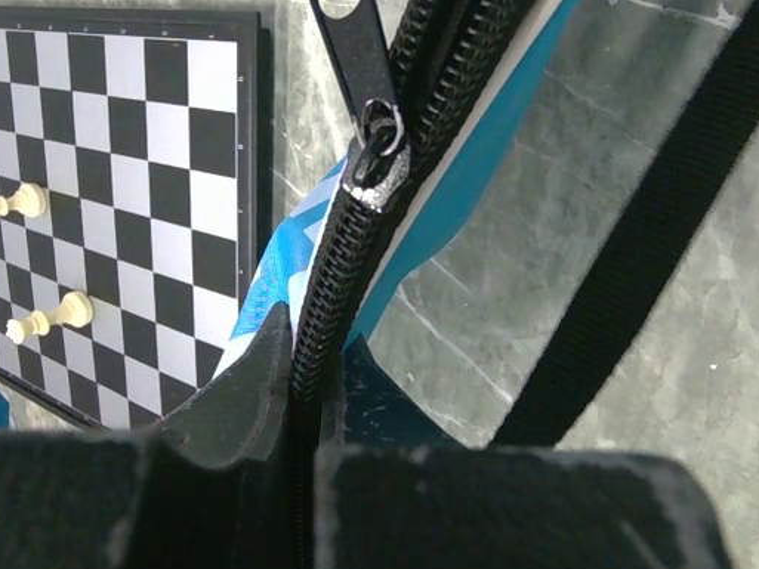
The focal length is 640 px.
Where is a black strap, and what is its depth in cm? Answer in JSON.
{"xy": [665, 213], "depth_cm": 25.3}
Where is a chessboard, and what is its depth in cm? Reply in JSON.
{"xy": [107, 96], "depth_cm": 39.3}
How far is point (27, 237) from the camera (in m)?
0.48
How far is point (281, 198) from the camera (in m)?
0.36
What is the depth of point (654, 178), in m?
0.25
